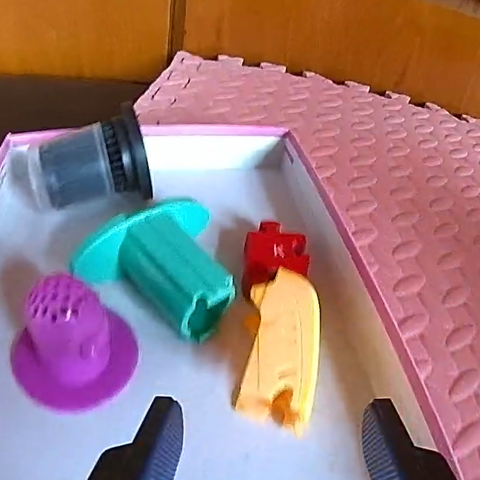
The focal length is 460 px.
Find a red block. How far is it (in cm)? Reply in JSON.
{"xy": [274, 248], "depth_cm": 22.9}
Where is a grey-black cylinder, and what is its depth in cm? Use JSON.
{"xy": [92, 159], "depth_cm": 21.7}
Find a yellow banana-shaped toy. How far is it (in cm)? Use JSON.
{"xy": [286, 355], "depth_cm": 17.7}
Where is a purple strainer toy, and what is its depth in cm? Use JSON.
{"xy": [72, 344], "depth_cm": 15.8}
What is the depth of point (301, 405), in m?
0.171
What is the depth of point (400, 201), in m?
0.315
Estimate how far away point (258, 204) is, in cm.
27.5
